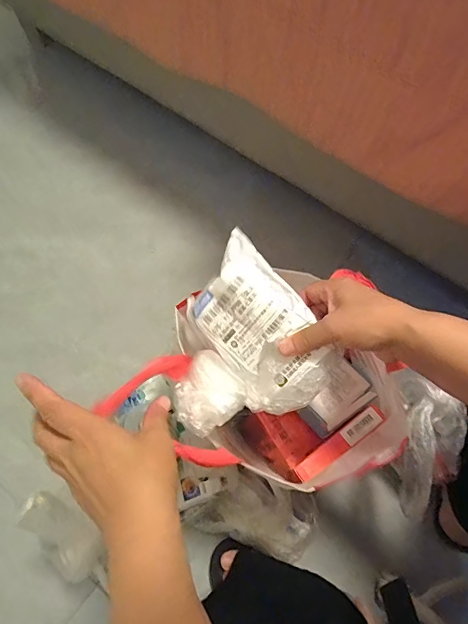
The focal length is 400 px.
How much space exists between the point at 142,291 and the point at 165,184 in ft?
0.78

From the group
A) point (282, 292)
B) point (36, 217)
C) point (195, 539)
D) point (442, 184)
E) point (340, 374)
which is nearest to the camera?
point (282, 292)

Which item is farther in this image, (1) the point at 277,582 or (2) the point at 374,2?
(1) the point at 277,582

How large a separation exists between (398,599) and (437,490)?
20.9 cm

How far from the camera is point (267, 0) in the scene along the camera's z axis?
467 mm

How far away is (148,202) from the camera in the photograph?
2.760 ft

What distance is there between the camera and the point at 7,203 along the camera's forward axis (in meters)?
0.87

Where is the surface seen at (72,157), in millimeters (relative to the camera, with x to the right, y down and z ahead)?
(-363, -347, 899)

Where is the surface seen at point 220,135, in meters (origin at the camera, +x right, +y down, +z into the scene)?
(-0.028, -0.357, 0.811)

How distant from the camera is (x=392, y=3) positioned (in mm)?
388

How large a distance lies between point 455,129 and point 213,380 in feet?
1.22

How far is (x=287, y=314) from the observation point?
1.232ft

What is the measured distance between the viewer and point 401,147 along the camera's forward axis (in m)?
0.49

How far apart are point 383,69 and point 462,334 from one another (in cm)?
30.7

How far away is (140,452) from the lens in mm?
287

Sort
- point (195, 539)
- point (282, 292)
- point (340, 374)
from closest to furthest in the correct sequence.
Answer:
point (282, 292), point (340, 374), point (195, 539)

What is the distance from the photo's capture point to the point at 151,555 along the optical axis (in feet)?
0.83

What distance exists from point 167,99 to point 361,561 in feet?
2.99

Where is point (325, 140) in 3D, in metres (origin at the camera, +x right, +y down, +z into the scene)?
(0.128, -0.239, 0.559)

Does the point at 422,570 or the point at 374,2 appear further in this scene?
the point at 422,570

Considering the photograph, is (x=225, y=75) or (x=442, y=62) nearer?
(x=442, y=62)

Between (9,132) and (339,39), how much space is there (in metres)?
0.86

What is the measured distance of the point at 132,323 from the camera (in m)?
0.76
